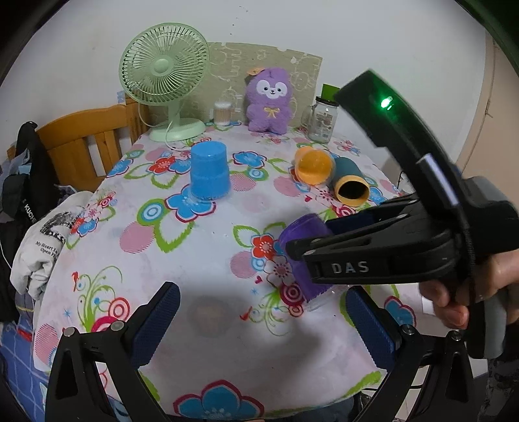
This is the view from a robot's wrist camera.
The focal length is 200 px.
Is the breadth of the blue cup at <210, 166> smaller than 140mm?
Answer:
Yes
